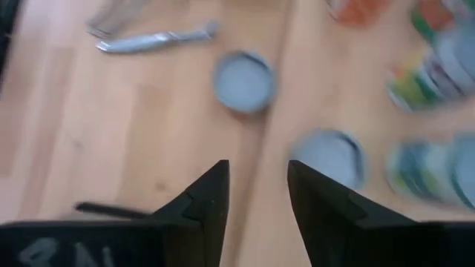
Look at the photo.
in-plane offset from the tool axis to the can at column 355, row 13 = 109 mm right / 84 mm up.
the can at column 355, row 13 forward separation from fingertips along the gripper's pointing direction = 172 mm.
